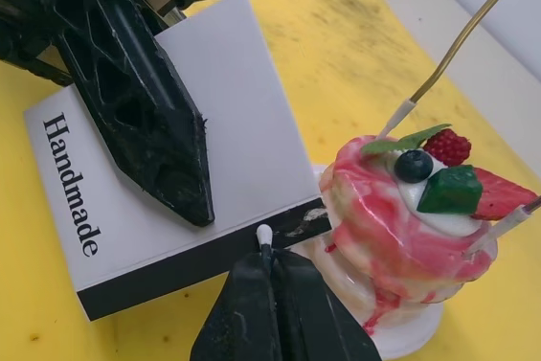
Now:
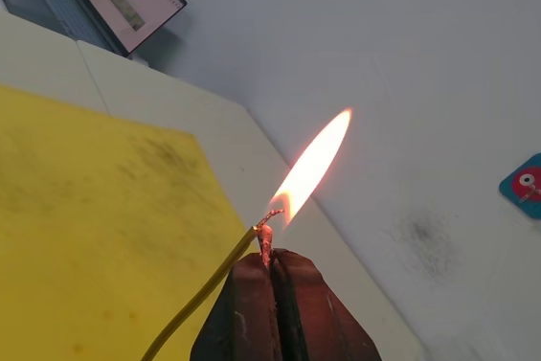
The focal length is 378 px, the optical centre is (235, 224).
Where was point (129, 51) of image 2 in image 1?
out of view
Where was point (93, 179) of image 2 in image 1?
[295, 23]
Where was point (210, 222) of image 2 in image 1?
[402, 59]
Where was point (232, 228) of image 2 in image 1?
[423, 65]
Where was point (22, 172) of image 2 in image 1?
hidden
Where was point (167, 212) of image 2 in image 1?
[361, 50]
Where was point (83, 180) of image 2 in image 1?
[288, 24]
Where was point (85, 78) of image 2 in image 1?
out of view
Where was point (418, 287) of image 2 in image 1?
out of view
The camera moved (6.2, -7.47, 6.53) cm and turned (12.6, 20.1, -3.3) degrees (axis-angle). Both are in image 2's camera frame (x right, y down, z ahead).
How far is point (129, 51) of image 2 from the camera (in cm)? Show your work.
In image 1: out of view, so can't triangulate
Estimated depth ≈ 104.9 cm
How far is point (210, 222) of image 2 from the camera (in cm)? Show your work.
In image 1: (402, 59)
Lens distortion: small
Without the rotation = (402, 59) rotated by (-12.6, -20.1, 3.3) degrees = (259, 165)
Disparity in y = 165 − 222 = -57 px
Pixels from centre = 165 − 224 = -59 px
Depth = (focal length × move down − pixels from centre × move ahead) / disparity = (378 × (-7.47) − (-59) × 6.53) / (-57) = (-2823.66 − (-385.27)) / (-57) = -2438.39 / (-57) = 42.8 cm
